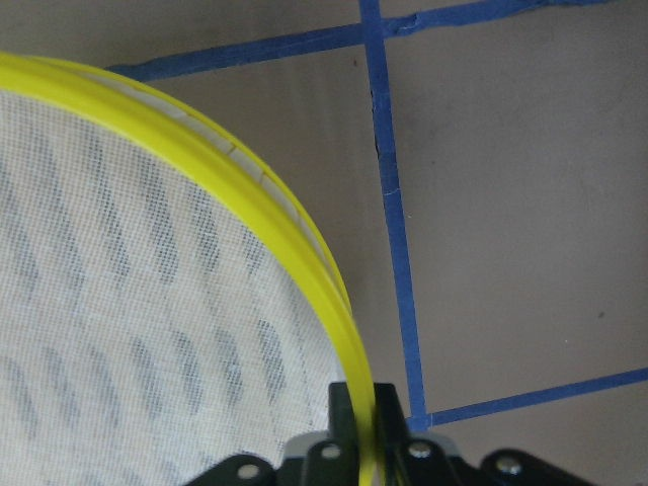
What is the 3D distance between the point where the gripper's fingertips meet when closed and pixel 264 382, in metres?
0.036

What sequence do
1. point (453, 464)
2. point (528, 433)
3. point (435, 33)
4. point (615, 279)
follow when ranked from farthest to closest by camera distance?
point (528, 433) > point (615, 279) > point (435, 33) > point (453, 464)

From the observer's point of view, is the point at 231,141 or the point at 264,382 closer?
the point at 231,141

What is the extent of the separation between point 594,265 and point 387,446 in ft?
0.746

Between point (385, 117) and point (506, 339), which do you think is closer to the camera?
point (385, 117)

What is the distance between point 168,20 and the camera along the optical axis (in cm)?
22.8

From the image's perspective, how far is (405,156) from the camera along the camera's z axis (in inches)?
10.18

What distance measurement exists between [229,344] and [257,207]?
0.236 feet

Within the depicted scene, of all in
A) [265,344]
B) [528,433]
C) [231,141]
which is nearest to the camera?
[231,141]

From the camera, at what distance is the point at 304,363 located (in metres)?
0.164

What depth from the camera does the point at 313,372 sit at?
0.164 metres

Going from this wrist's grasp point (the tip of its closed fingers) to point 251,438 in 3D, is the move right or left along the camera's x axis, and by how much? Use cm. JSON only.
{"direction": "left", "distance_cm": 4.0}

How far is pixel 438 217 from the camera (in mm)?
270

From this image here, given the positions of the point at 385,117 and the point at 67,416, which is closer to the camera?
the point at 67,416

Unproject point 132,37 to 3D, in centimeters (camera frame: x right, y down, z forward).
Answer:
(-9.4, -10.0, 22.9)

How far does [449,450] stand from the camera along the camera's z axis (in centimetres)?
11.7

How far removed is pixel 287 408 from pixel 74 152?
0.111 meters

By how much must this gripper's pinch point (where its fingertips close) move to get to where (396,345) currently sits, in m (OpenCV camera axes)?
(0.032, 0.006, 0.131)

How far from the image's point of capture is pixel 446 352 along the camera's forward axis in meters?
0.296

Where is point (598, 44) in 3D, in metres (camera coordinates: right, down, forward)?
(0.146, -0.107, 0.251)

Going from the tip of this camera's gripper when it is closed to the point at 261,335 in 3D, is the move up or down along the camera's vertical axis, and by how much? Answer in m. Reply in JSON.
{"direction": "up", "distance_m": 0.025}

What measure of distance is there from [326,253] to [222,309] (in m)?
0.041

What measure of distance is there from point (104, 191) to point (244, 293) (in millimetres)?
54

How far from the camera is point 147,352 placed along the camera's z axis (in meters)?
0.169

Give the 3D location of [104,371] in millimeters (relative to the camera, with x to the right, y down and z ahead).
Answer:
(-81, 47, 172)

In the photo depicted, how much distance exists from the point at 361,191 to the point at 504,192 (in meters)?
0.083

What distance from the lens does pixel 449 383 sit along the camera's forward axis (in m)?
0.303
